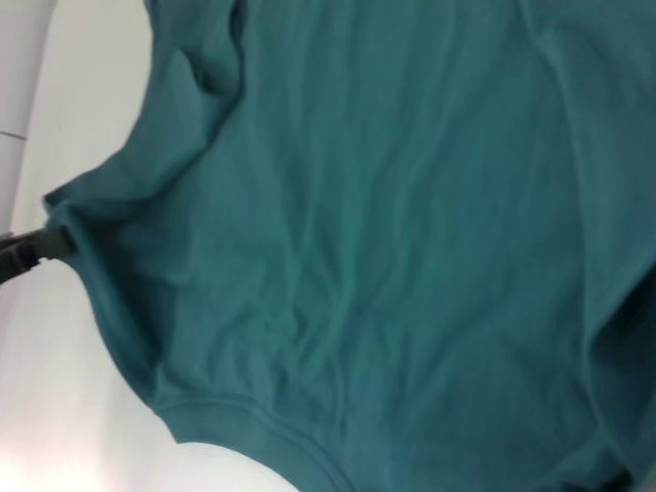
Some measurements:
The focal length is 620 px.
Which is nearer in depth, the cloth near <410, 226> or the spot at pixel <533, 299>?
Options: the cloth near <410, 226> | the spot at pixel <533, 299>
the spot at pixel <533, 299>
For this image, determine the depth of the spot at pixel <638, 114>.
Options: 0.201 m | 0.325 m
0.201 m
Which has the lower depth value, the spot at pixel <491, 292> or the spot at pixel <346, 447>?
Options: the spot at pixel <346, 447> | the spot at pixel <491, 292>
the spot at pixel <491, 292>
please estimate depth for the spot at pixel <364, 406>
Options: 0.274 m | 0.448 m | 0.732 m
0.274 m
What distance separates the spot at pixel <114, 290> from the camera?
Options: 0.442 m | 1.864 m | 0.714 m | 1.154 m
0.442 m
How far off is the spot at pixel <117, 268> from whoever took this picture?
Options: 0.461 m | 0.268 m
0.461 m
